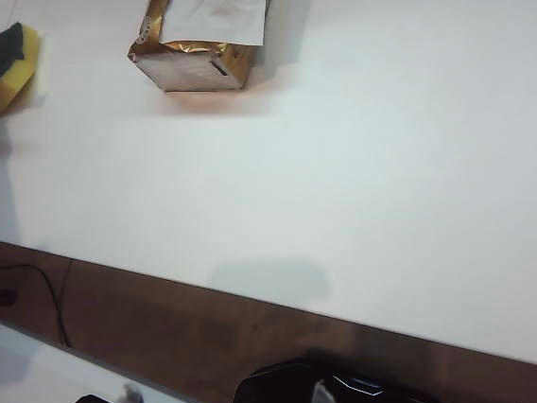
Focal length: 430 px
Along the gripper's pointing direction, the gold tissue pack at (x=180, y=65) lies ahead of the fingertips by 32 cm.
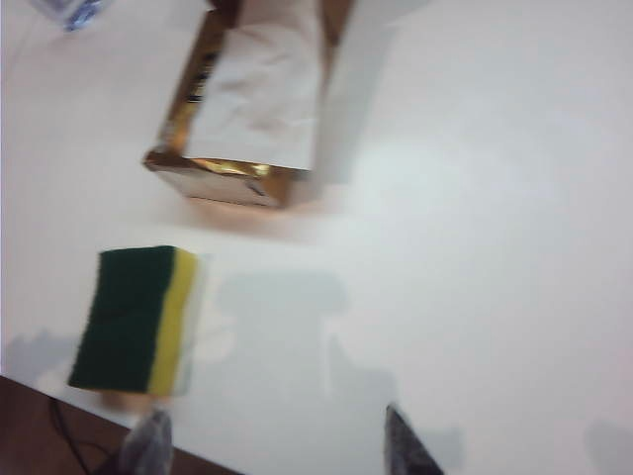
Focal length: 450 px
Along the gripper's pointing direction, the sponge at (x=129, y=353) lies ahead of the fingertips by 16 cm.
